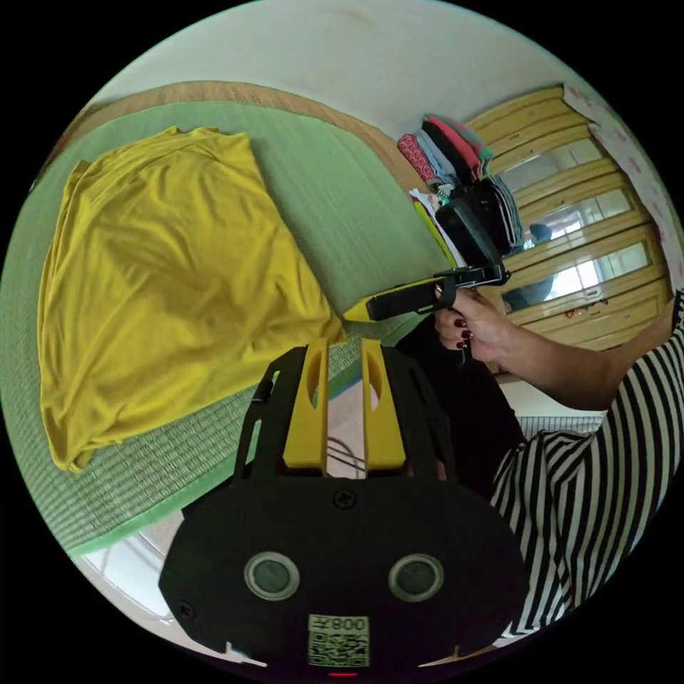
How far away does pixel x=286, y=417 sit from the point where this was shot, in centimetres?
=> Close to 7.7 cm.
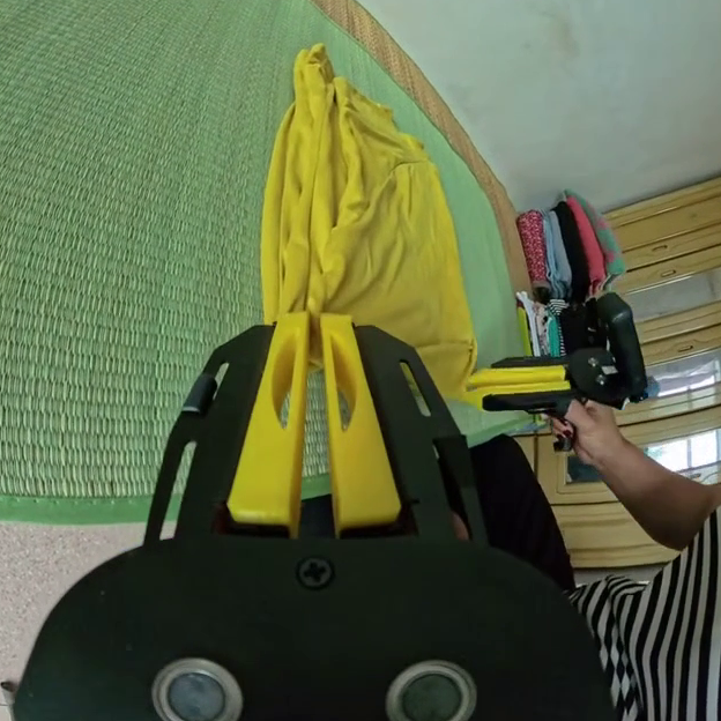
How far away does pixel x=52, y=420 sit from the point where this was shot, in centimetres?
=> Close to 13.1 cm.
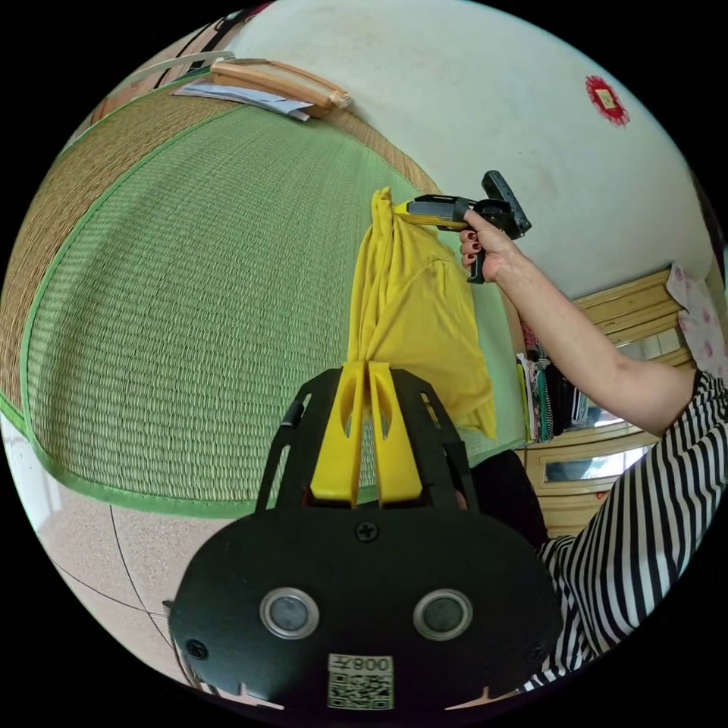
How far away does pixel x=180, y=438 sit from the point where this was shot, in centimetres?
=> Close to 12.8 cm.
